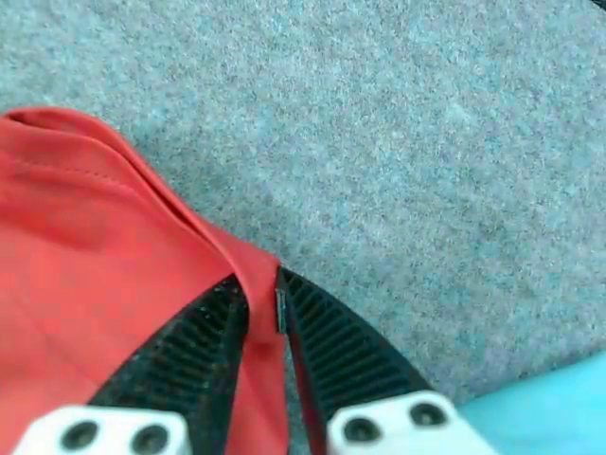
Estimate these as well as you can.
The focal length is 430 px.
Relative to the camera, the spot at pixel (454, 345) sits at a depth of 18.5 cm.
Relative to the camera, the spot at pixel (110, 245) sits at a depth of 14.6 cm.
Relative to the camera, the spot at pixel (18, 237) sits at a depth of 14.0 cm.
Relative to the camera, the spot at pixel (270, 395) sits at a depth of 14.5 cm.
